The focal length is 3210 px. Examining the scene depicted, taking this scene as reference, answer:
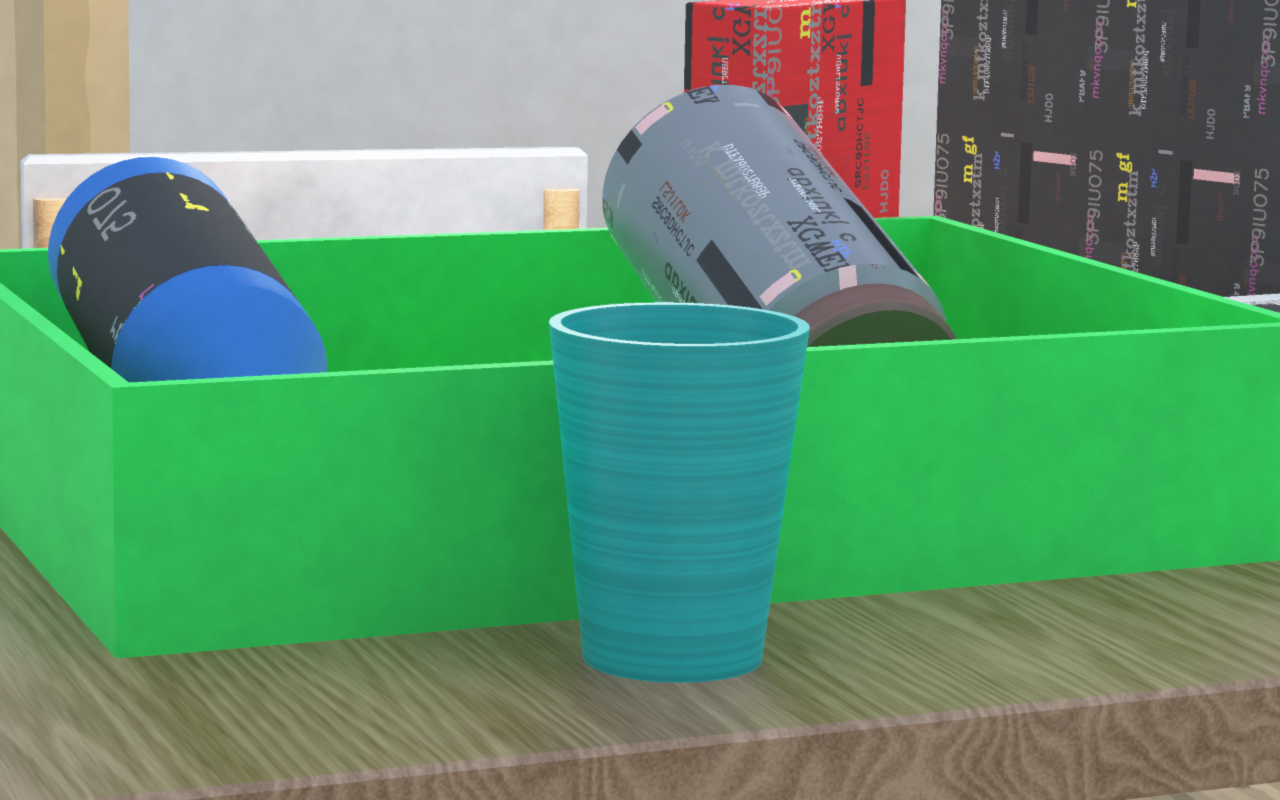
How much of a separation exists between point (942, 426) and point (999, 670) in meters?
0.103

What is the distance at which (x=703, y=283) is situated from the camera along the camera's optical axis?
1.055 m

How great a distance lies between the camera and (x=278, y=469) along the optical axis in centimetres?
87.9

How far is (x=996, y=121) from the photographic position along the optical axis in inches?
57.80

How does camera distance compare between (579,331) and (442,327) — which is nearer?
(579,331)

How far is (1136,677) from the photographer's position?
873 millimetres

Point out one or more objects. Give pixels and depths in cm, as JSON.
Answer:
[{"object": "bottle", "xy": [174, 279], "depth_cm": 97.4}]

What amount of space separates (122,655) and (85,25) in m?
2.646

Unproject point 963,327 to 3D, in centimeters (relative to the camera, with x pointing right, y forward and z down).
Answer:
(12.2, 120.7, -2.7)

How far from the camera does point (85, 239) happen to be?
1027 mm

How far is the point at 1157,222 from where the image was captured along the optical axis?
1415 millimetres

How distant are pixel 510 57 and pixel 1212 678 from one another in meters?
3.677

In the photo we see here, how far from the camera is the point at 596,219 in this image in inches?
175.86

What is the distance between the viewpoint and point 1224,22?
137.9 centimetres

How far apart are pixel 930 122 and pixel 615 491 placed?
3.400 metres

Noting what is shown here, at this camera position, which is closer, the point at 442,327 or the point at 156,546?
the point at 156,546

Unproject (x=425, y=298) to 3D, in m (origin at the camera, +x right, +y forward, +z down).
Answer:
(-0.077, 1.157, -0.037)

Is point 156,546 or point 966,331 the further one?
point 966,331
